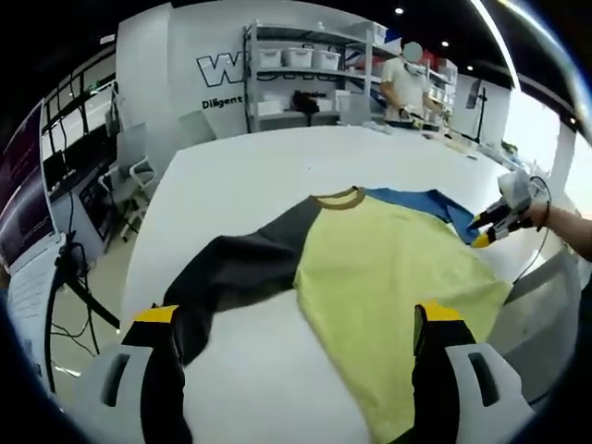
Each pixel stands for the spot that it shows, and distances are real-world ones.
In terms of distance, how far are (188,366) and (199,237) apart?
236 mm

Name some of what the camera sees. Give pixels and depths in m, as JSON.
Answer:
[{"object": "dark grey sleeve", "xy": [240, 273], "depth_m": 0.261}, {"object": "brown collar", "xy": [337, 198], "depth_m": 0.427}, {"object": "white table", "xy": [277, 166], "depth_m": 0.578}, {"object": "standing person", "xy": [406, 83], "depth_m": 1.102}]

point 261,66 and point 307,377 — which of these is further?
point 261,66

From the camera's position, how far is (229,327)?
8.18 inches

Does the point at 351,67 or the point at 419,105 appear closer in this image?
the point at 419,105

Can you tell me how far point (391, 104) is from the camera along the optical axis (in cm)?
127.1

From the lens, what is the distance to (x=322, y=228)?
0.348 meters

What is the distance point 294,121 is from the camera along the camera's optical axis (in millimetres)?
2191

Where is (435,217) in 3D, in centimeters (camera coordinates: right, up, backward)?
(30.0, 0.9, -36.3)

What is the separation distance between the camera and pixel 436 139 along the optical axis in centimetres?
119.1

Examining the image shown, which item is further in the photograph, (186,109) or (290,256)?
(186,109)

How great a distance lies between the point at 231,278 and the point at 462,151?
5.266ft

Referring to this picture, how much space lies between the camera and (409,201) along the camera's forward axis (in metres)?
0.428

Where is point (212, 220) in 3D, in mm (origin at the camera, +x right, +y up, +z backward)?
(-181, 3, -375)

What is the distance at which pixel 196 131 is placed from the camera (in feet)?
5.198

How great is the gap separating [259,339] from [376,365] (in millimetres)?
140

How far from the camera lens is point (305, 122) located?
215.8cm

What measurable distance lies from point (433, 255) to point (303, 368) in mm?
281
